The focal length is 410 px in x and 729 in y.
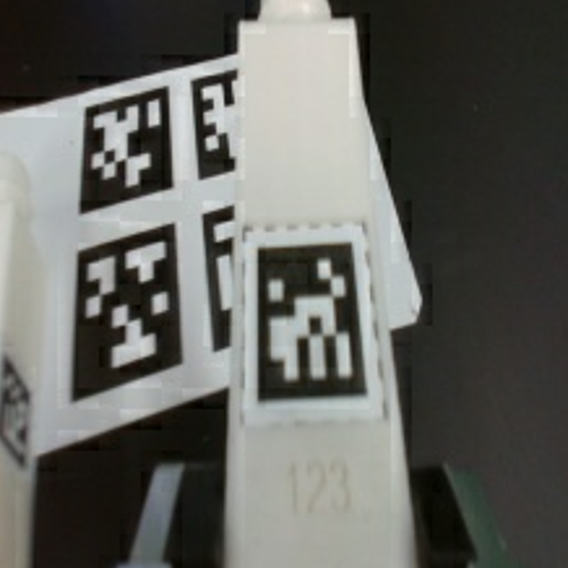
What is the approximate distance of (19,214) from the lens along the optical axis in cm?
18.1

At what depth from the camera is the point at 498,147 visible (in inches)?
8.89

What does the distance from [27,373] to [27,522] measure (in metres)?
0.034

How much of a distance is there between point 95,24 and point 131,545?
0.201 metres

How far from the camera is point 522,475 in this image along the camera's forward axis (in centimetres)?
16.4

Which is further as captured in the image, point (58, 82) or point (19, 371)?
point (58, 82)

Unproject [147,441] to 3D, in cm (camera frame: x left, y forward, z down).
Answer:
(5.7, 17.2, 3.7)

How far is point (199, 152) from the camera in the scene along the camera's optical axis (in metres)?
0.228

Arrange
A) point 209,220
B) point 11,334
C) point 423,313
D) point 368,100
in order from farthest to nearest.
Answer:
point 368,100 > point 209,220 > point 423,313 > point 11,334

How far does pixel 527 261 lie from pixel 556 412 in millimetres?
46

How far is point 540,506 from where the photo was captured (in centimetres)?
15.9

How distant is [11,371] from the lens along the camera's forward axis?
162 millimetres

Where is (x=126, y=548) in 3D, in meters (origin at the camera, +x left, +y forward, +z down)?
(0.060, 0.158, 0.056)

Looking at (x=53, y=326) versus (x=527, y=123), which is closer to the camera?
(x=53, y=326)

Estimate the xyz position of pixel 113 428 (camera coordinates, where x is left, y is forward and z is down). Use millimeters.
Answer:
(71, 174, 34)

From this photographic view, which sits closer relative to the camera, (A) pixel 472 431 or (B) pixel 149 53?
(A) pixel 472 431

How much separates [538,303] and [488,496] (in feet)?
0.210

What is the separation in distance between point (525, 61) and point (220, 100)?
18.6cm

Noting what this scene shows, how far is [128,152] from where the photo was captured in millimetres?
230

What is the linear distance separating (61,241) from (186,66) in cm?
9.3

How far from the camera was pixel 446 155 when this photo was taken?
22.5 centimetres

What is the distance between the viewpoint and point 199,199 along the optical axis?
0.217m

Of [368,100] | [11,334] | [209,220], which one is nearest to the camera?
[11,334]
